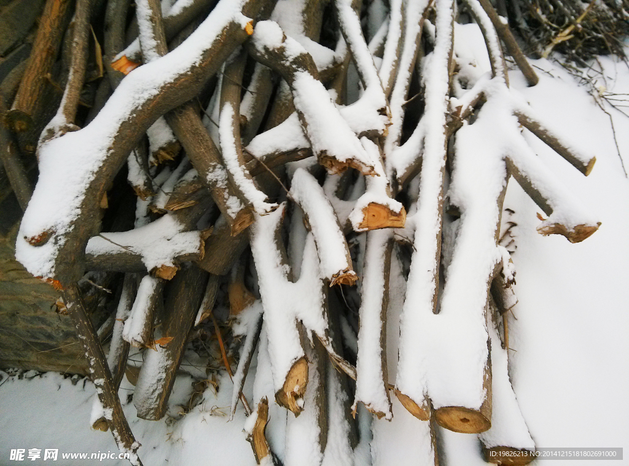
For point (409, 167) and point (625, 134), which is farther from the camera?
(1) point (625, 134)
(2) point (409, 167)
1
Camera-wise, point (53, 226) or point (522, 302), which is closer?
(1) point (522, 302)
(2) point (53, 226)
2
Any idea how far the thin twig at (228, 364) is from point (409, 167)?
(1) 91.3 cm
(2) 54.3 cm
(3) 153.6 cm
(4) 32.3 cm
2
Has the thin twig at (228, 364) got more than 35 cm of space between it and the camera?
(1) Yes
(2) No
1
What's the spatial distance between point (53, 226) and point (625, 134)?
(1) 176.4 cm
(2) 123.6 cm
2
